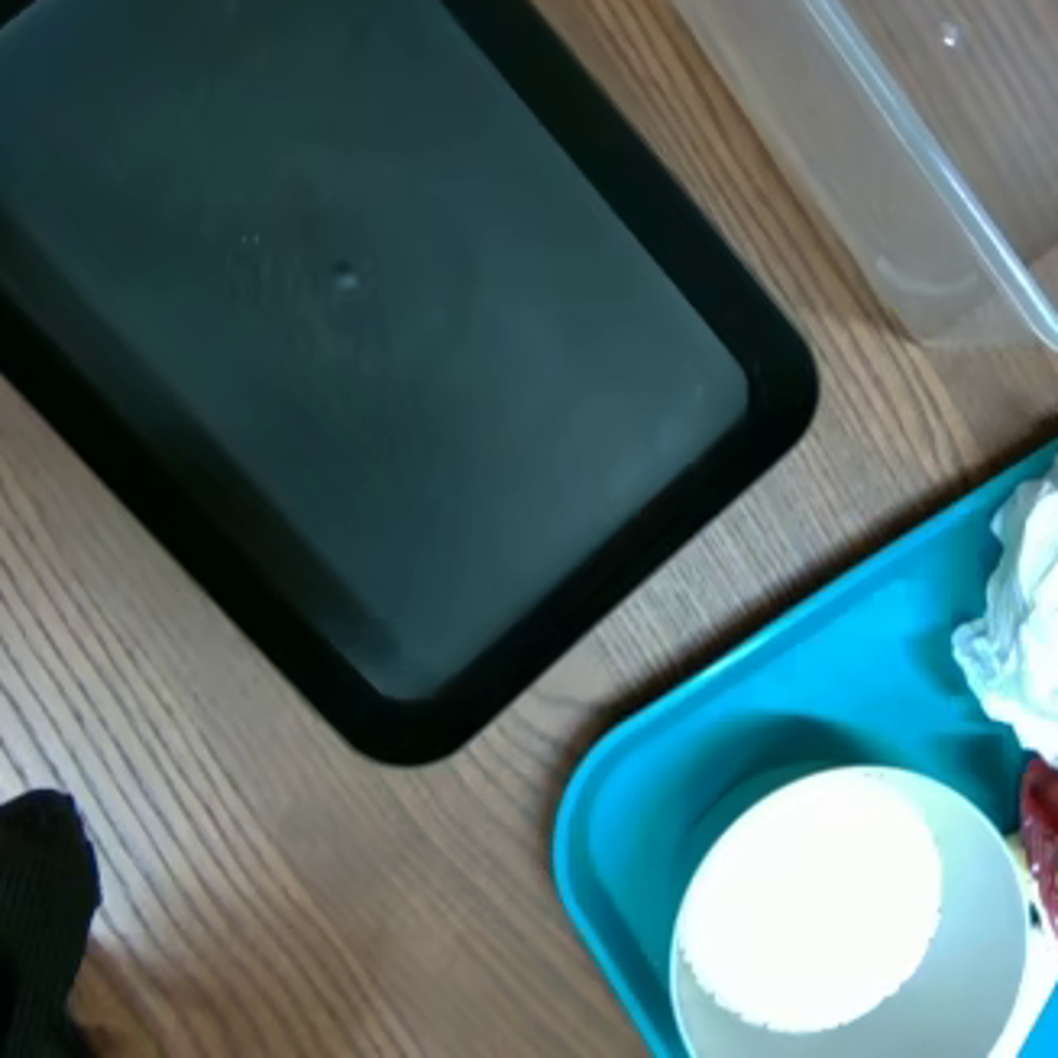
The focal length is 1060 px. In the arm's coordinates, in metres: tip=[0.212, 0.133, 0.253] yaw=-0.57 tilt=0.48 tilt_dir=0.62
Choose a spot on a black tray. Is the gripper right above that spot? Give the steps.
Black tray: at (211, 389)
Where the gripper would land: (444, 566)
Gap right in the picture ≈ -0.074 m
Gap up in the picture ≈ 0.057 m
Picture right, in the arm's axes = (cos(yaw), sin(yaw)) = (cos(-0.57), sin(-0.57)) = (0.842, -0.540)
Picture up, in the arm's axes = (-sin(yaw), cos(yaw)) = (0.540, 0.842)
Move = gap right × picture right + gap up × picture up = -0.074 × (0.842, -0.540) + 0.057 × (0.540, 0.842) = (-0.032, 0.088) m
Target = tip + move = (0.212, 0.133) + (-0.032, 0.088) = (0.180, 0.221) m
Distance to move = √((-0.032)² + 0.088²) = 0.094 m
Lined up (within 0.02 m)? 0.094 ≥ 0.02, so no
